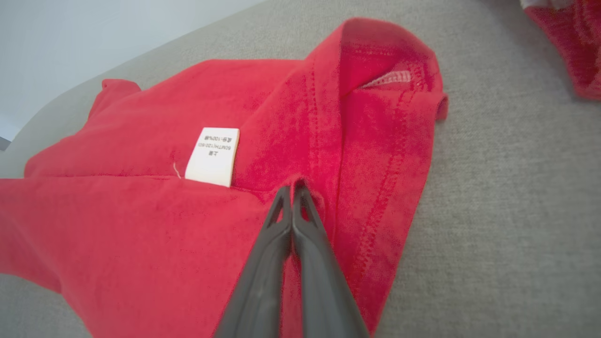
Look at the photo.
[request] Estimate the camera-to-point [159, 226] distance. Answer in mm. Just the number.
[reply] 131
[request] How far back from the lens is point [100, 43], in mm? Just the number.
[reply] 497
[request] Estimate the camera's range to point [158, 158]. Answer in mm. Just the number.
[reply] 147
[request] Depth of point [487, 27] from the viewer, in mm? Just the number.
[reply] 130
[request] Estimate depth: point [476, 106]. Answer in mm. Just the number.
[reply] 111
